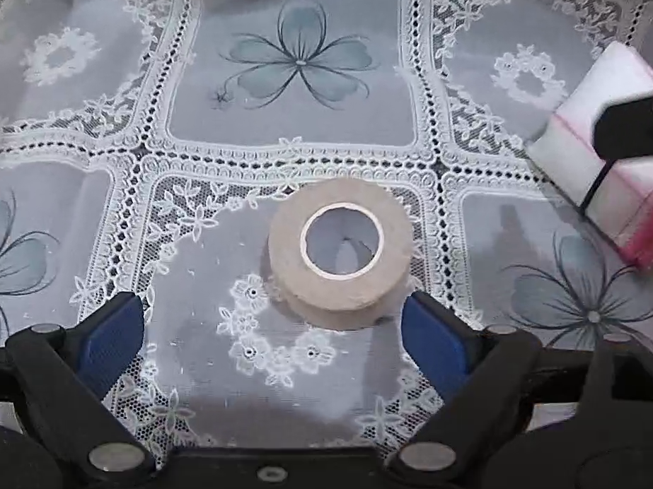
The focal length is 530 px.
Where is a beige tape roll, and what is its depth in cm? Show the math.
Position in the image: (334, 299)
Edges: (268, 245), (410, 261)
Apparent size = sqrt((410 - 268)**2 + (261 - 245)**2) = 143 px
Actual size ~ 4.7 cm
Distance = focal length * actual size / apparent size = 530 * 4.7 / 143 = 17.4 cm
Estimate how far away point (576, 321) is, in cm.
17.6
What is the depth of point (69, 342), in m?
0.098
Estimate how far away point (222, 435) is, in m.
0.156
